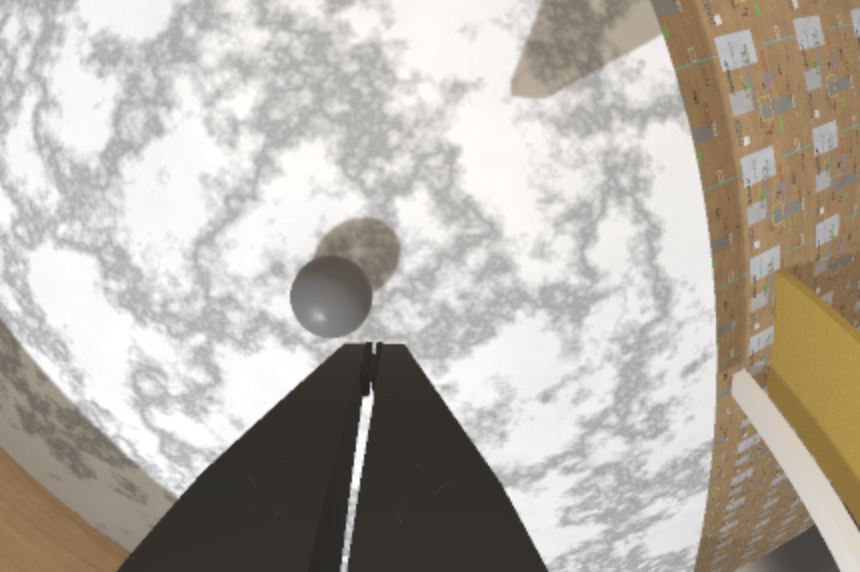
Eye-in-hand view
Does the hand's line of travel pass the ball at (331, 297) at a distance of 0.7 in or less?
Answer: no
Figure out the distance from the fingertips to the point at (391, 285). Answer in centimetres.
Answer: 12.6 cm
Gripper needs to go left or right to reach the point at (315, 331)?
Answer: left
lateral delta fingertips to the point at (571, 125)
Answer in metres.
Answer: 0.090 m right
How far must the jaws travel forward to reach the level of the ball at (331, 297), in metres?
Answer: 0.081 m
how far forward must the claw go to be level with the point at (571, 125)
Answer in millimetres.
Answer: 112 mm
